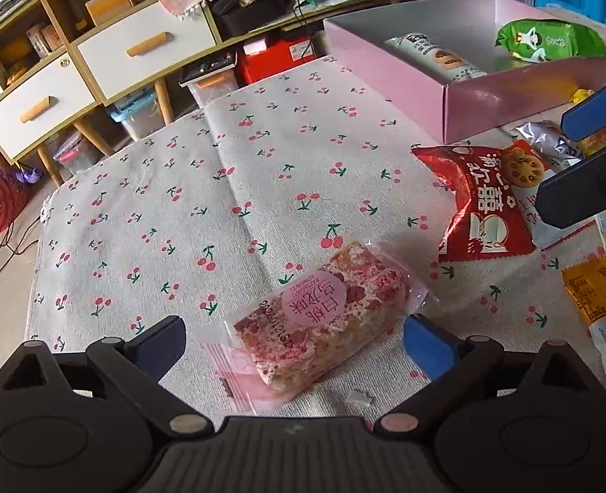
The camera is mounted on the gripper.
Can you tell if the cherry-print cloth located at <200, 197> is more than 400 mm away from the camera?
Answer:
nope
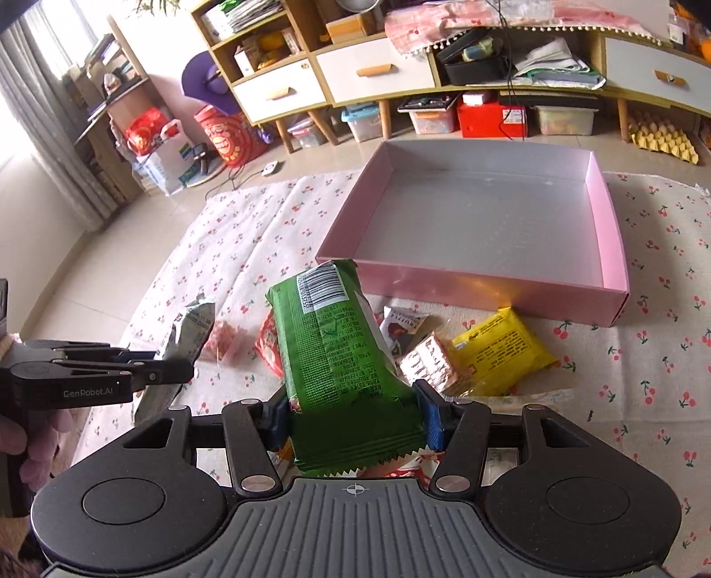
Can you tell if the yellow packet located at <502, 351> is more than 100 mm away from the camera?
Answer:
yep
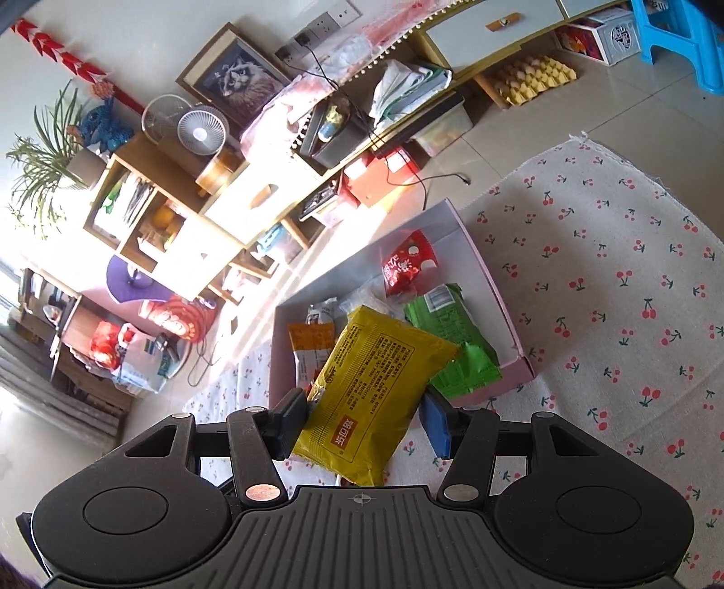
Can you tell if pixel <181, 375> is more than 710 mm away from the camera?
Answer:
yep
